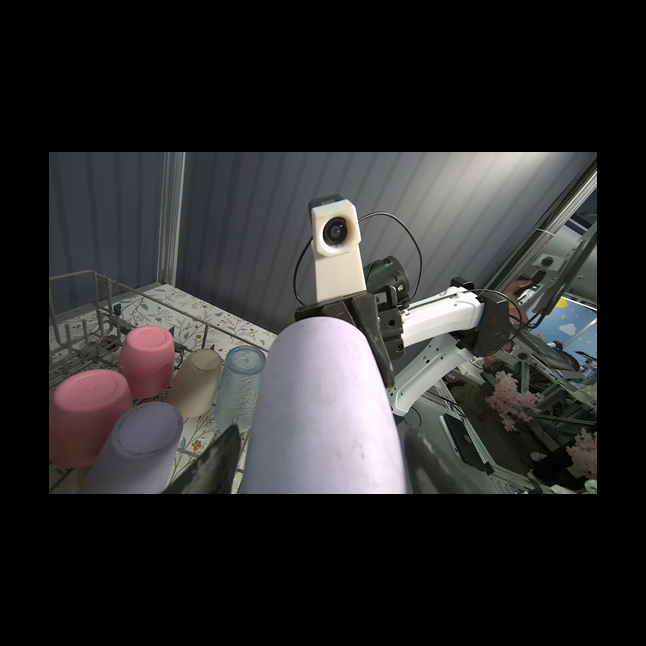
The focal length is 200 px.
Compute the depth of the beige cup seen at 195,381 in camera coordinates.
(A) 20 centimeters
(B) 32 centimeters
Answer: (B) 32 centimeters
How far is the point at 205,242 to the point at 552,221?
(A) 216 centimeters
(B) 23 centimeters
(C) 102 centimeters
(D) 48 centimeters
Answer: (C) 102 centimeters
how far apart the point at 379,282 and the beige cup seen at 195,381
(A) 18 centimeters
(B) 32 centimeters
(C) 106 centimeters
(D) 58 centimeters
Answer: (B) 32 centimeters
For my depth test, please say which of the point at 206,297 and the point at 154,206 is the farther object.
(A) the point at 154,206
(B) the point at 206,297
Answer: (B) the point at 206,297
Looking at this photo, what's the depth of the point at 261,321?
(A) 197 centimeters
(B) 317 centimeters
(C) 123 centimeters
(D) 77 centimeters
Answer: (D) 77 centimeters
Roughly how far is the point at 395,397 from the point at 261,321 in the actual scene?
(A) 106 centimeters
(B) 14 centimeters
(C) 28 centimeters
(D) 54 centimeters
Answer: (D) 54 centimeters
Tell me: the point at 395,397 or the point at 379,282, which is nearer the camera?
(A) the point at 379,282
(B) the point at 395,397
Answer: (A) the point at 379,282
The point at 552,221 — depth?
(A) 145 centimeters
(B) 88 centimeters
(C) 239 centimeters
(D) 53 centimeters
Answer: (D) 53 centimeters
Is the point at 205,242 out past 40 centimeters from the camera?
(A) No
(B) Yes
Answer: (B) Yes
